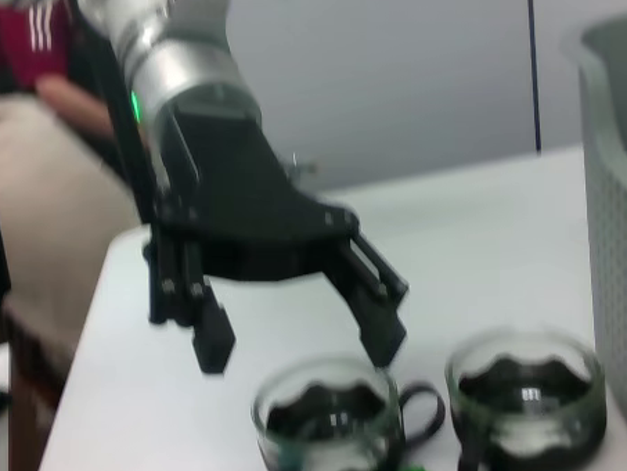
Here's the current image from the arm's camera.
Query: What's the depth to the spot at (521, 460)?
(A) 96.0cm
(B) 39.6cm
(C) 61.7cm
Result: B
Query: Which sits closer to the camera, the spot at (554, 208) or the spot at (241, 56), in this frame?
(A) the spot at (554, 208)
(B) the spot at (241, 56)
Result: A
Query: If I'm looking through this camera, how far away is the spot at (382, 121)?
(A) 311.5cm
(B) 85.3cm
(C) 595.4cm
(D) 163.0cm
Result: B
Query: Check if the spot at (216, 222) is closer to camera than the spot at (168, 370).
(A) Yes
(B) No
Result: A
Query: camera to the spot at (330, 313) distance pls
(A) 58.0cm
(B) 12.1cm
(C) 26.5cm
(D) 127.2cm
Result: A
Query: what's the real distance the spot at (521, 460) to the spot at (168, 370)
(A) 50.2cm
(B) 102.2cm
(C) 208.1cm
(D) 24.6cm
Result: D
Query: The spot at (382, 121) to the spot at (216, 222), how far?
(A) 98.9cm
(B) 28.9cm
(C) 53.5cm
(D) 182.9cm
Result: C
